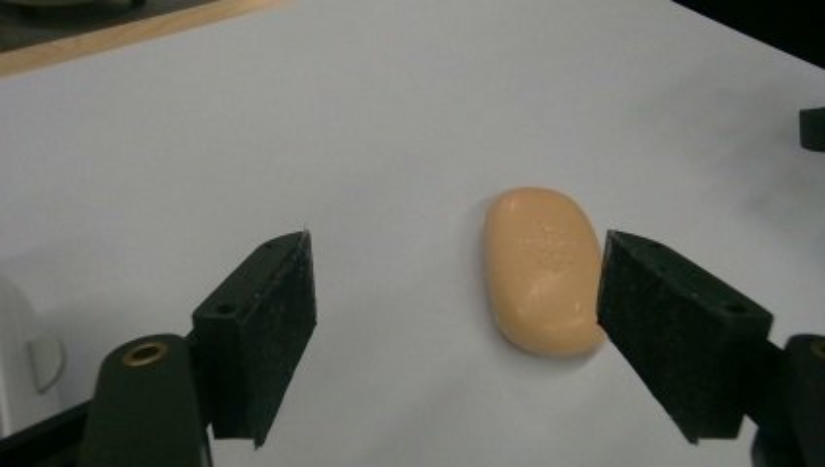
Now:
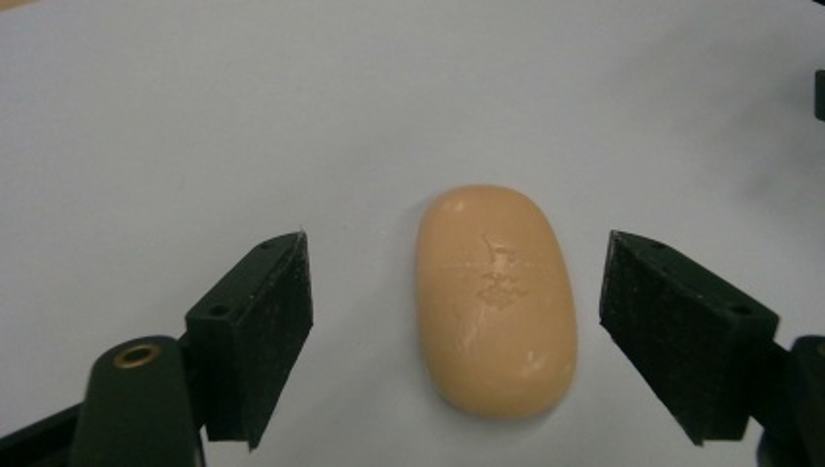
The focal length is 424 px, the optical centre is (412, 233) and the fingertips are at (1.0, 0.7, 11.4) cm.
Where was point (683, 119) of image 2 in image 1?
[694, 148]
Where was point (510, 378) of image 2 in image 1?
[560, 325]
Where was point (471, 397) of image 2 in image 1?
[527, 337]
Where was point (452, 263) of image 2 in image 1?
[515, 240]
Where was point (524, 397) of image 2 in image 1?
[569, 340]
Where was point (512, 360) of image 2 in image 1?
[563, 309]
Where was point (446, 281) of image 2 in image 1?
[511, 252]
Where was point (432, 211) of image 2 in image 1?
[496, 204]
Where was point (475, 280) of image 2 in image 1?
[533, 252]
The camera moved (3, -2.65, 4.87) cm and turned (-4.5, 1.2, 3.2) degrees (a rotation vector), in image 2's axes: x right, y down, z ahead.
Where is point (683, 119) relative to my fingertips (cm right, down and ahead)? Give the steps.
Match in image 1: (694, 148)
Lens distortion: small
Corrected for the turn = (694, 148) rotated by (4.5, -1.2, -3.2) degrees = (681, 99)
Parallax in y = 99 - 119 = -20 px
Pixels from centre = 99 - 233 = -134 px
Depth = (focal length * move down - pixels from centre * move ahead) / parallax = (424 * (-2.65) - (-134) * 4.87) / (-20) = (-1123.6 - (-652.58)) / (-20) = -471.02 / (-20) = 23.6 cm
Right of the camera ~ 15.2 cm
Down from the camera ~ -6.5 cm
Offset = (right, down, depth) - fingertips = (15.2, -6.5, 23.6) - (1.0, 0.7, 11.4) = (14.2, -7.2, 12.2) cm
Is that point where the fingertips would close? no
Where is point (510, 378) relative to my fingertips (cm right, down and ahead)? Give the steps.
Match in image 1: (560, 325)
Lens distortion: small
Corrected for the turn = (560, 325) rotated by (4.5, -1.2, -3.2) degrees = (552, 282)
Parallax in y = 282 - 378 = -96 px
Pixels from centre = 282 - 233 = 49 px
Depth = (focal length * move down - pixels from centre * move ahead) / parallax = (424 * (-2.65) - 49 * 4.87) / (-96) = (-1123.6 - 238.63) / (-96) = -1362.23 / (-96) = 14.2 cm
Right of the camera = (x - centre x) * depth / focal length = (510 - 412) * 14.2 / 424 = 3.3 cm
Down from the camera = (y - centre y) * depth / focal length = (378 - 233) * 14.2 / 424 = 4.9 cm
Offset = (right, down, depth) - fingertips = (3.3, 4.9, 14.2) - (1.0, 0.7, 11.4) = (2.3, 4.2, 2.8) cm
Is that point where the fingertips would close? no
